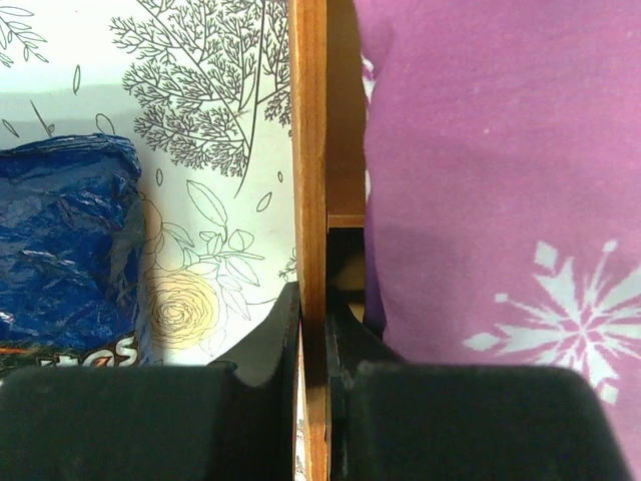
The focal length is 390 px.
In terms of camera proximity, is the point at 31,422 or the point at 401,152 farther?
the point at 401,152

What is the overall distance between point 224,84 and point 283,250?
6.3 centimetres

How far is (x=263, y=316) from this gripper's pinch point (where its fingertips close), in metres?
0.029

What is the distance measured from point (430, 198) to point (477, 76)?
0.027 m

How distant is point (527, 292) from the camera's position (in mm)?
91

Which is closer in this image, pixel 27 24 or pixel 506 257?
pixel 506 257

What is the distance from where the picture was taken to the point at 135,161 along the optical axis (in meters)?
0.121

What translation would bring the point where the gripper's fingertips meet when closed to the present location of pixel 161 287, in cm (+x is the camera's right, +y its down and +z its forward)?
(-6.0, -0.3, 0.4)

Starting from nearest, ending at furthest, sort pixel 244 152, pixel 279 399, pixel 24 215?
1. pixel 279 399
2. pixel 24 215
3. pixel 244 152

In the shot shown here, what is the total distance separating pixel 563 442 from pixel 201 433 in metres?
0.032

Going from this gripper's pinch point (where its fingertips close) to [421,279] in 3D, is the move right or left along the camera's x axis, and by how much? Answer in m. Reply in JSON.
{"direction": "right", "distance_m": 0.028}

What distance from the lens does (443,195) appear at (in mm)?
89

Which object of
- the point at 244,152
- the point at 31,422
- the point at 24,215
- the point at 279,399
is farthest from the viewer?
the point at 244,152

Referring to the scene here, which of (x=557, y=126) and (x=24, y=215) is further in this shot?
(x=24, y=215)

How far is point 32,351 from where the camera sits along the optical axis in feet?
0.389

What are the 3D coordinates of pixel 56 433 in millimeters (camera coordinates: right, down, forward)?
(-21, 15, 30)

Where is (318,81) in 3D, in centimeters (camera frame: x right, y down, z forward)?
(-0.1, -4.0, 9.4)

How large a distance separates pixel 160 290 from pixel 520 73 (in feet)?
0.456

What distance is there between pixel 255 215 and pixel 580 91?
106 millimetres

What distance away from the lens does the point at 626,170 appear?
0.080m

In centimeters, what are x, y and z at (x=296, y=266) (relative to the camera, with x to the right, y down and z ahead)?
(-1.0, 0.8, 14.9)

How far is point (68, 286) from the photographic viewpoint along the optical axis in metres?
0.119

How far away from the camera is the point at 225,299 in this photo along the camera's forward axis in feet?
0.524

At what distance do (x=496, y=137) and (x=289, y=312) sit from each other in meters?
0.071

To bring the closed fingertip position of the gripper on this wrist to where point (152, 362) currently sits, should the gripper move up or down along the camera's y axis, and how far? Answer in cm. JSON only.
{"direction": "down", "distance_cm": 2.7}

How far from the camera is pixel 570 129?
7.9cm

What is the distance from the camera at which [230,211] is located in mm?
145
